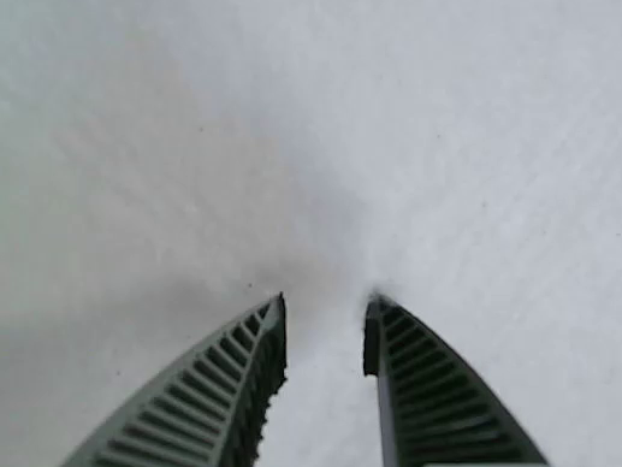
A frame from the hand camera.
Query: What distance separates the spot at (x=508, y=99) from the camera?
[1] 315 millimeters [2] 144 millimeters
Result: 2
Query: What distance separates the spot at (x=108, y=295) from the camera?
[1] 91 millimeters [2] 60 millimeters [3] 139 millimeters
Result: 3
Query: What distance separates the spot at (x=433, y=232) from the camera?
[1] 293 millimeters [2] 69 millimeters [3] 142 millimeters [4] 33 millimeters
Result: 3
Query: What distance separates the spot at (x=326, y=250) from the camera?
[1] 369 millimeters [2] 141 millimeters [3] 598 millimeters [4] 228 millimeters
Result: 2
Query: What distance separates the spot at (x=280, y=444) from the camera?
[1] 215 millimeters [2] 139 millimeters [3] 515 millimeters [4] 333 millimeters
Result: 2
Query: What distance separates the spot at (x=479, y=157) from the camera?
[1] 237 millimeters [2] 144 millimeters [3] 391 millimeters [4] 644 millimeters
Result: 2
